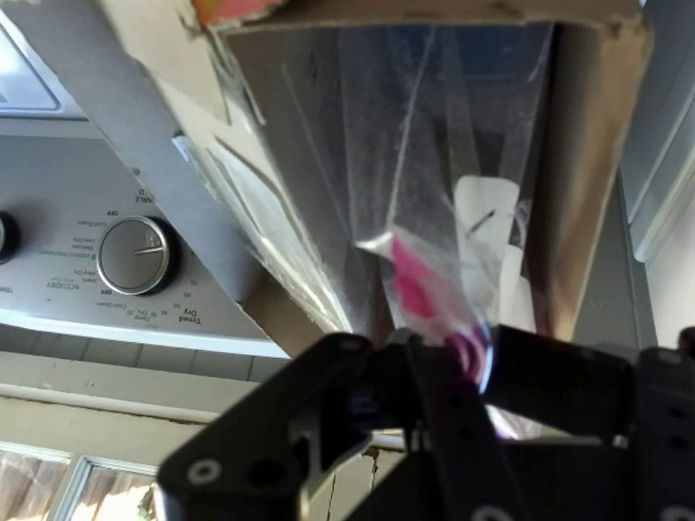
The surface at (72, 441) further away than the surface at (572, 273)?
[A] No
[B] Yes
[B] Yes
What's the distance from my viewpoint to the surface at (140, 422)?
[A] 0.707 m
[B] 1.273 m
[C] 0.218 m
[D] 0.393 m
[A] 0.707 m
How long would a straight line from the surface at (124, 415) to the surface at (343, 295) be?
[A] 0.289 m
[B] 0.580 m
[B] 0.580 m
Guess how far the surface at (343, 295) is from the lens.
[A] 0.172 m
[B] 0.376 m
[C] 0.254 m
[C] 0.254 m
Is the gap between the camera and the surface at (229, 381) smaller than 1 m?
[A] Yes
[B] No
[A] Yes
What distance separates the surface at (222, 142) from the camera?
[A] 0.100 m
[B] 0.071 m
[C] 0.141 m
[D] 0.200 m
[D] 0.200 m
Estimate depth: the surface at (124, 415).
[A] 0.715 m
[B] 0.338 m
[A] 0.715 m
